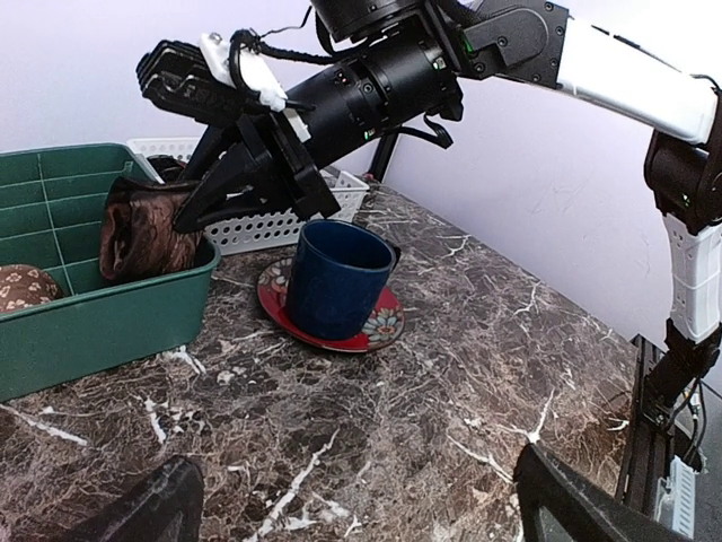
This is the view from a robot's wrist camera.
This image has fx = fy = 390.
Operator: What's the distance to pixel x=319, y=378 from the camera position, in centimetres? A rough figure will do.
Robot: 32
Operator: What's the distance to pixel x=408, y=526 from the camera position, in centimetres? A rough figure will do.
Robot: 22
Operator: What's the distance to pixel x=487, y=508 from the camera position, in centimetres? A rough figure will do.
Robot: 25
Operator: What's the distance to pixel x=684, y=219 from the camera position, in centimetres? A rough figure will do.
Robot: 28
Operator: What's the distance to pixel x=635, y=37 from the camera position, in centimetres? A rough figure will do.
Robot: 50
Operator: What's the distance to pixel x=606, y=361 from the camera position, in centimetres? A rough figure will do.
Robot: 50
